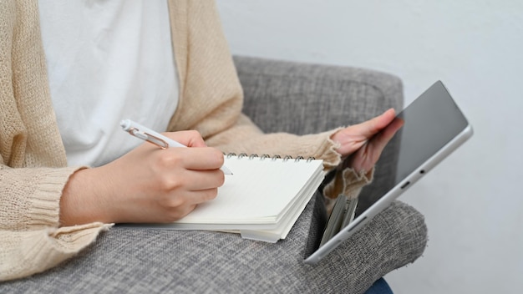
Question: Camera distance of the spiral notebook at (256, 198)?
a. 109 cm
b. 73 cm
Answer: a

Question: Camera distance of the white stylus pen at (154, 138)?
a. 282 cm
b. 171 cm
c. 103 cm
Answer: c

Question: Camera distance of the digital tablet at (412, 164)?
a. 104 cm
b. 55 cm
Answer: a

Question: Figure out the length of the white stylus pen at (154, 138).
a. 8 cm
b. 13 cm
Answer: b

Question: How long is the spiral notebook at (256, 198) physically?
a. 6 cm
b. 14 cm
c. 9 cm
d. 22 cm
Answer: d

